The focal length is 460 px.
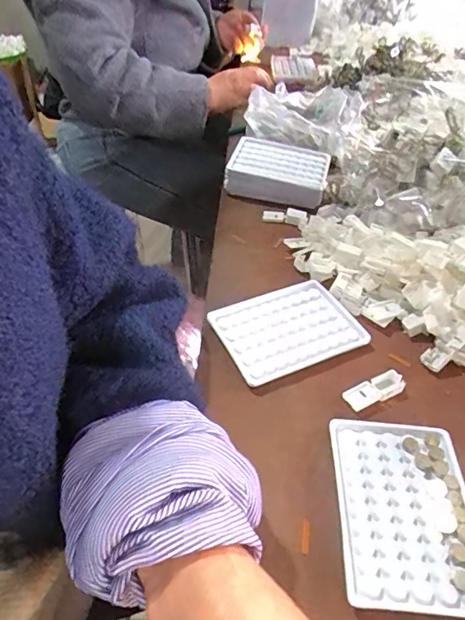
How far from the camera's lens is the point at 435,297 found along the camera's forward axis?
1.447 feet

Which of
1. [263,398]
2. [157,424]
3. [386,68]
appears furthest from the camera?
[386,68]

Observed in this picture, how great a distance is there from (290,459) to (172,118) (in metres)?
0.714

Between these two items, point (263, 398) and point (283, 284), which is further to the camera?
point (283, 284)

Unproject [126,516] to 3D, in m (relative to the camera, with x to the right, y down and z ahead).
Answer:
(-0.052, 0.100, 0.221)

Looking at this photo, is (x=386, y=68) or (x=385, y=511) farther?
(x=386, y=68)

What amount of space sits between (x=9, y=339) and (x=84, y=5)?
73.6 cm

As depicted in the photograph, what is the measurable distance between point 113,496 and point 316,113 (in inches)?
28.93

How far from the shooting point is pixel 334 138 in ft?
2.267

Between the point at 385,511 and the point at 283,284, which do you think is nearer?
the point at 385,511

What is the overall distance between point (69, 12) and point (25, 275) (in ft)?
2.293

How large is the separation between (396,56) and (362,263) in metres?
0.587

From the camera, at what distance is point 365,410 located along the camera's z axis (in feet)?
1.267

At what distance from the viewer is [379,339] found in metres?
0.450

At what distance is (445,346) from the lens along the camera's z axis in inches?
16.74

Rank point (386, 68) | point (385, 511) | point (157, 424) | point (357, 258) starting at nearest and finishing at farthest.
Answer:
1. point (157, 424)
2. point (385, 511)
3. point (357, 258)
4. point (386, 68)

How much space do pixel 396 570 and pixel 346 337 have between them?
0.669ft

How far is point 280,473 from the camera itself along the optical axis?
34.4 centimetres

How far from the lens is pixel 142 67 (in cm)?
78.1

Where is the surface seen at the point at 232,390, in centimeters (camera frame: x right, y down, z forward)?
(0.0, 6.9, 39.2)

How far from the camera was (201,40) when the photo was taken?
3.324ft

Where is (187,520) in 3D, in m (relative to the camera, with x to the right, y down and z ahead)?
(-0.022, 0.102, 0.220)

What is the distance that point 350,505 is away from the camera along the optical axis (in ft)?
1.047
